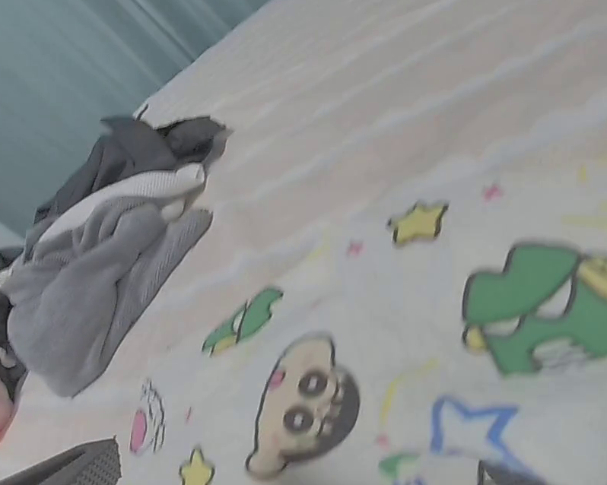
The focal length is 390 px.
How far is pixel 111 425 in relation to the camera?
0.848 ft

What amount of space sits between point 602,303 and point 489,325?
31mm

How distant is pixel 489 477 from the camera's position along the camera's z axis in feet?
0.262

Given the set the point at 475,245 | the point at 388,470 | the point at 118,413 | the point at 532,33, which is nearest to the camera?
the point at 388,470

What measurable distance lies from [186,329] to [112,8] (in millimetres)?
1502

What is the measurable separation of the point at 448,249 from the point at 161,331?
0.238 meters

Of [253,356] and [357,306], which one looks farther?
[253,356]

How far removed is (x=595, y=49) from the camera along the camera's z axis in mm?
181

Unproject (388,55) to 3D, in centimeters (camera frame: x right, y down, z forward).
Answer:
(7.7, -16.7, 33.1)

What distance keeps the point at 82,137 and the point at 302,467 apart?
1925 mm

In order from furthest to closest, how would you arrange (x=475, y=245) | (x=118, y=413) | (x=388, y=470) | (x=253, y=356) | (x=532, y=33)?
(x=118, y=413) > (x=532, y=33) > (x=253, y=356) > (x=475, y=245) > (x=388, y=470)

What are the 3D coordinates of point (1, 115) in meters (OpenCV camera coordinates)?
(-1.418, -0.609, 1.521)

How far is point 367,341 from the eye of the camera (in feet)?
0.407

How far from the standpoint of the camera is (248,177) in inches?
13.74

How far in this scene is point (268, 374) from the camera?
14.4 centimetres

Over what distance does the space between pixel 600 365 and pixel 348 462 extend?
0.072 meters

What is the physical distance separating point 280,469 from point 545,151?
0.579 ft

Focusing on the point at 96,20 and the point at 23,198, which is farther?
the point at 23,198

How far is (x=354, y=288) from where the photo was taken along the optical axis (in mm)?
142

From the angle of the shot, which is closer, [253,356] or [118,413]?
[253,356]

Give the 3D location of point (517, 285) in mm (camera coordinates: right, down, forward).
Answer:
(60, 12, 103)

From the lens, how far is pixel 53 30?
1.288m

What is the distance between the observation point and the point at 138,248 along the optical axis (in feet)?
1.129
